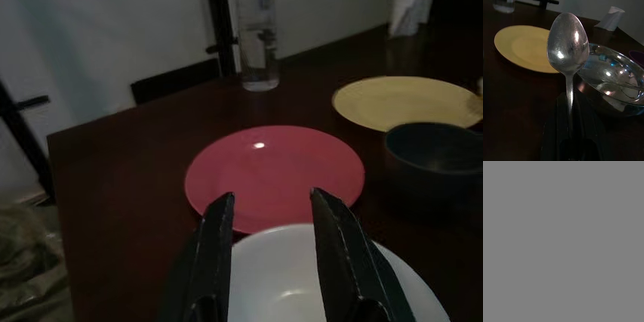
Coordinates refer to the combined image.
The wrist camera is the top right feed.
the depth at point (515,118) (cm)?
approx. 18.3 cm
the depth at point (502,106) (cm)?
approx. 19.0 cm
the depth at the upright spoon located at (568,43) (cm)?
approx. 12.3 cm
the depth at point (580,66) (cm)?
approx. 12.3 cm
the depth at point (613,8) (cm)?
approx. 66.2 cm
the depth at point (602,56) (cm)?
approx. 29.4 cm
